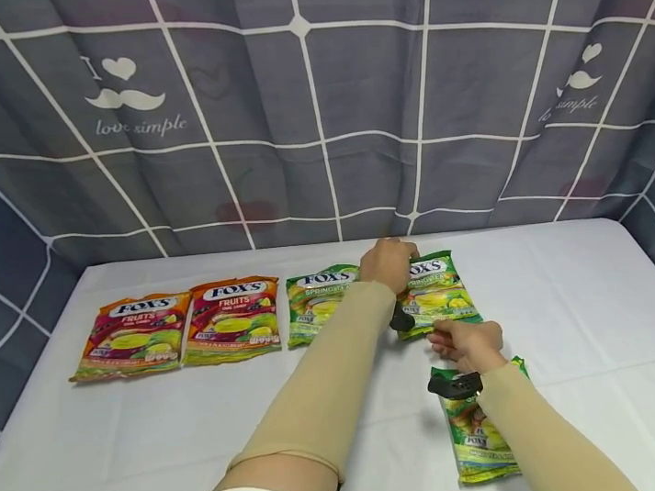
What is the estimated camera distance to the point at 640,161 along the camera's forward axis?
67.2 centimetres

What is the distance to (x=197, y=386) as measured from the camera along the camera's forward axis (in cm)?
62.9

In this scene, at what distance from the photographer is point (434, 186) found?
685mm

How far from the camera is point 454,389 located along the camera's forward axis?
45.3 centimetres

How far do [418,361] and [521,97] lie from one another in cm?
44.4

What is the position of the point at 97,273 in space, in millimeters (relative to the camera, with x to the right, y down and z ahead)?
(-393, 56, 846)

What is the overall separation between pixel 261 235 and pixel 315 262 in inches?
4.33

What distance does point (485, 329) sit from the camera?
52.4 cm

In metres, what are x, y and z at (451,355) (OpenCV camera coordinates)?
(0.180, 0.180, 0.597)

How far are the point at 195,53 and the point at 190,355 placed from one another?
0.44 meters

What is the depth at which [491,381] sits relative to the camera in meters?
0.45

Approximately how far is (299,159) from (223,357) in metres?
0.34

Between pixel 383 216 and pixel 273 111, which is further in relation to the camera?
pixel 383 216

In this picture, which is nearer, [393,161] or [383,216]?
[393,161]

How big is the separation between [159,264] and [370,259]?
43.6cm

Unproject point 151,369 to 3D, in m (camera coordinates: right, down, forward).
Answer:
(-0.236, 0.190, 0.642)

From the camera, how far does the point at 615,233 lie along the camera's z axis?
75.2 cm

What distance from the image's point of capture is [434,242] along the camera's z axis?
795 mm

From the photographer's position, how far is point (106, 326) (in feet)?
2.31

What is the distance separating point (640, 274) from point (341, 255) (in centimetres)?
54.9
